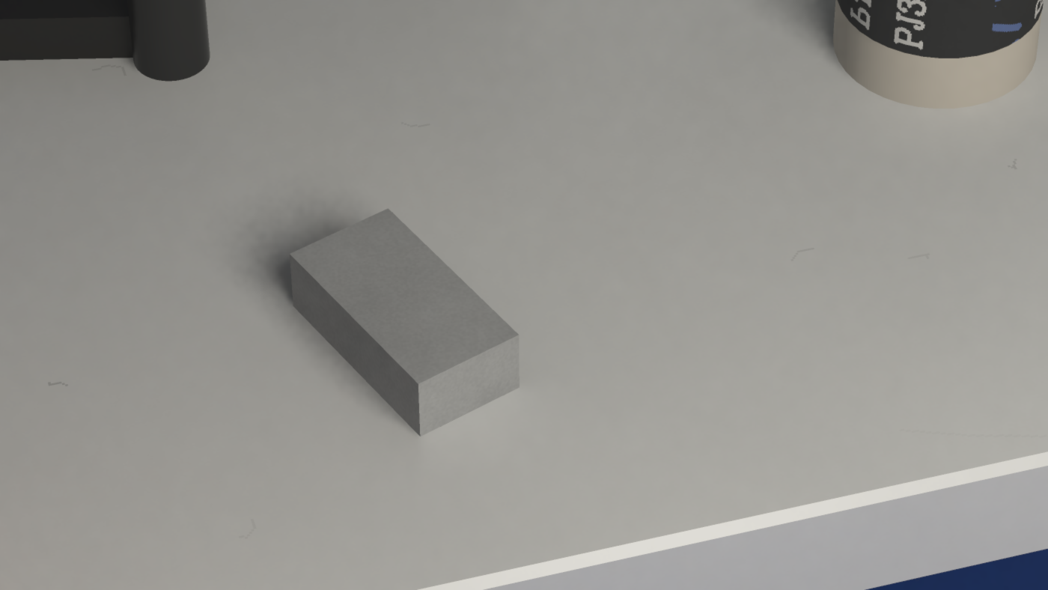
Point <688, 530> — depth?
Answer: It's roughly 71 cm from the lens.
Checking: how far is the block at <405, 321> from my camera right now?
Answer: I'd estimate 74 cm.
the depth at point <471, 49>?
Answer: It's roughly 83 cm from the lens.
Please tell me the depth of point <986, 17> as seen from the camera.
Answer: The camera is 80 cm from point <986, 17>.
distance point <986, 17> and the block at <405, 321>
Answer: 16 cm
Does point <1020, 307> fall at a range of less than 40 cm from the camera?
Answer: nope
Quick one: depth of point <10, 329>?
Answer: It's about 76 cm away.
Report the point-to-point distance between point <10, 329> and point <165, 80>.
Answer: 9 cm or so.
